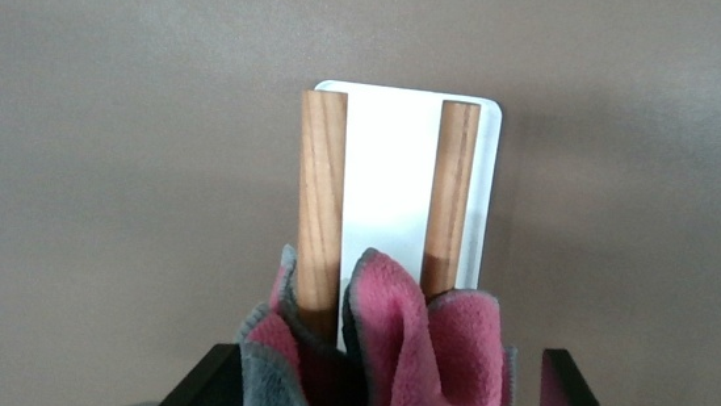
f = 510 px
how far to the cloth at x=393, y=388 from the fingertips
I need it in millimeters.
11 millimeters
